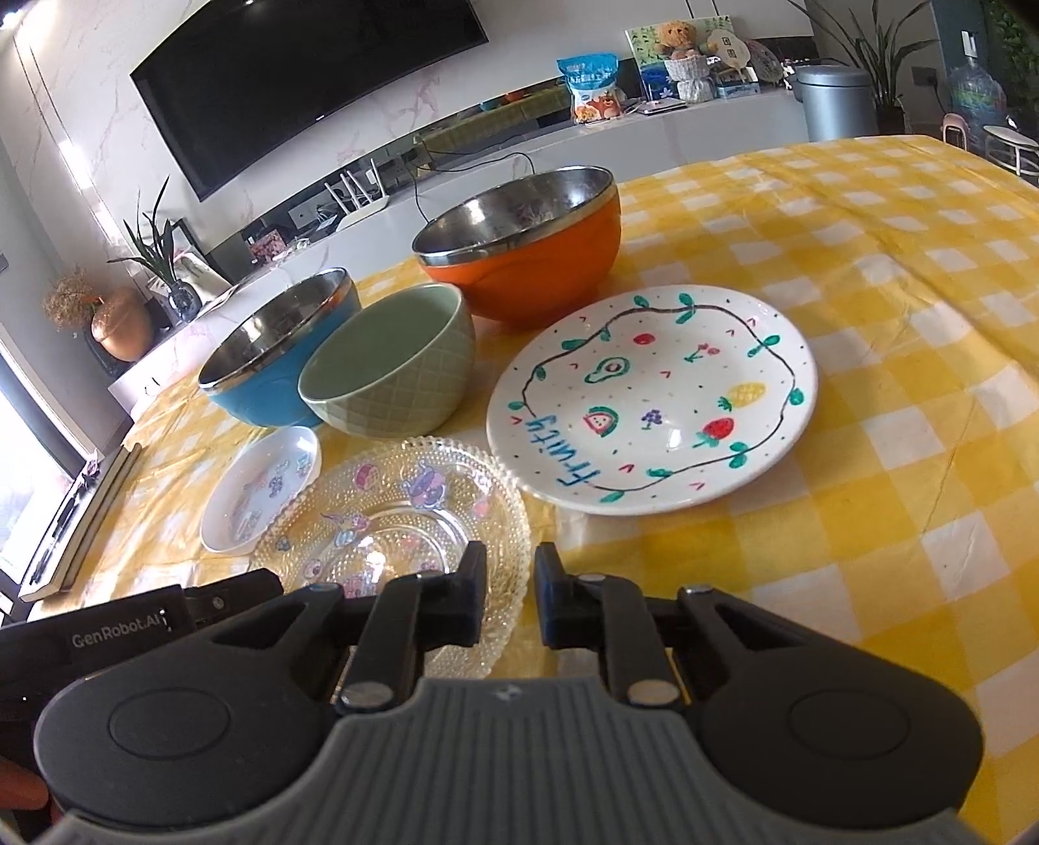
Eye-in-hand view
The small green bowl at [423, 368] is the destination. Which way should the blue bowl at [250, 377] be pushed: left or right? Right
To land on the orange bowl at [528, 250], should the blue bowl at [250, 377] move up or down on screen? Up
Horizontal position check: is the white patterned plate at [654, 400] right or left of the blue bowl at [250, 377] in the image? Right
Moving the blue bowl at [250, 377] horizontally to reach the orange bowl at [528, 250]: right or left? Right
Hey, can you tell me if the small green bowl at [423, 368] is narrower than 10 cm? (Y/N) Y
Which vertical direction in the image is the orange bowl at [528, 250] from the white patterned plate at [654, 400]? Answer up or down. Up
